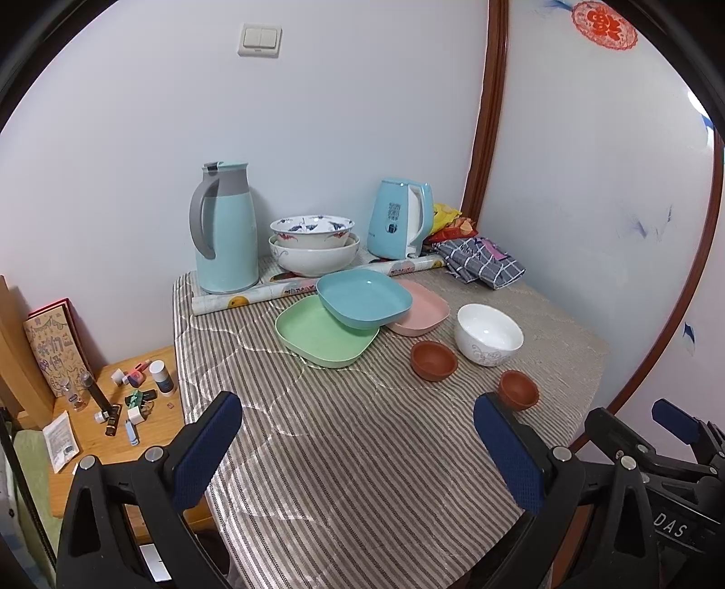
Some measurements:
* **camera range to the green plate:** 16.9 in
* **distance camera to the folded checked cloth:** 27.2 in
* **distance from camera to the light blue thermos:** 16.9 in
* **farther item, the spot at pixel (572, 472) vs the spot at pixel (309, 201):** the spot at pixel (309, 201)
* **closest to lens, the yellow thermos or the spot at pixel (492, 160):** no yellow thermos in view
